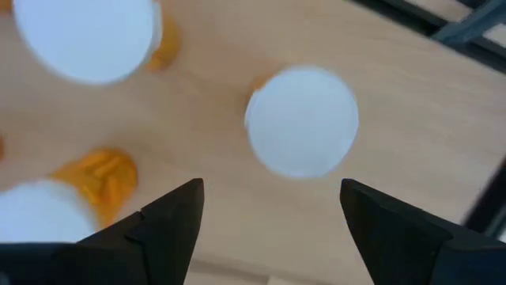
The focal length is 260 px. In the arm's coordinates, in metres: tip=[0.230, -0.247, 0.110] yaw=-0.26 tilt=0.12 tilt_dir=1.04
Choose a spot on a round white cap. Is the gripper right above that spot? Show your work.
Round white cap: pixel (46, 213)
Spot straight below the gripper: (263, 146)
Gap right in the picture ~ -0.101 m
Gap up in the picture ~ -0.011 m
Picture right, in the arm's axes = (cos(yaw), sin(yaw)) = (cos(-0.26), sin(-0.26)) = (0.966, -0.257)
Picture up, in the arm's axes = (-sin(yaw), cos(yaw)) = (0.257, 0.966)
Move = gap right * picture right + gap up * picture up = -0.101 * (0.966, -0.257) + (-0.011) * (0.257, 0.966) = (-0.100, 0.015) m
New position = tip + move = (0.230, -0.247) + (-0.100, 0.015) = (0.130, -0.232) m
Length of the move = sqrt((-0.100)**2 + 0.015**2) = 0.101 m
Lined up (within 0.02 m)? 0.101 >= 0.02, so no
